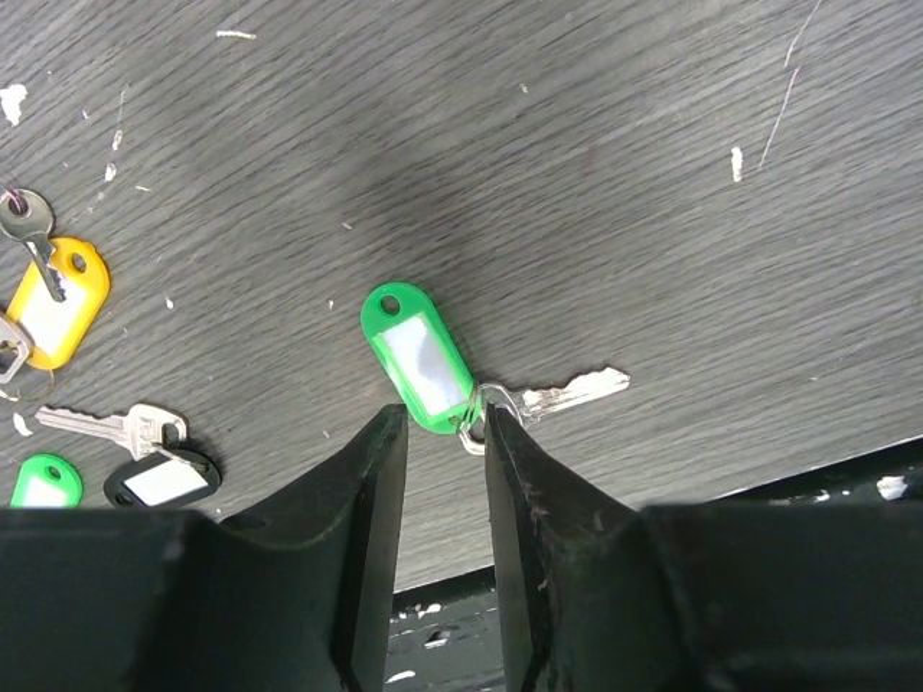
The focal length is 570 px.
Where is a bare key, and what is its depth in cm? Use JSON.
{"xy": [136, 431], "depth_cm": 18.5}
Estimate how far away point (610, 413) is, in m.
0.17
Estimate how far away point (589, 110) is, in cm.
13.3
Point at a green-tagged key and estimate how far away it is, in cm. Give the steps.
Position in the image: (408, 338)
Opposite edges: (379, 287), (459, 422)
Apparent size = √((459 − 379)² + (422 − 287)²) = 157 px
Physical size ≈ 4.6 cm
Depth = focal length × physical size ÷ apparent size = 570 × 4.6 ÷ 157 = 16.7 cm
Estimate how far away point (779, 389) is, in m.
0.16
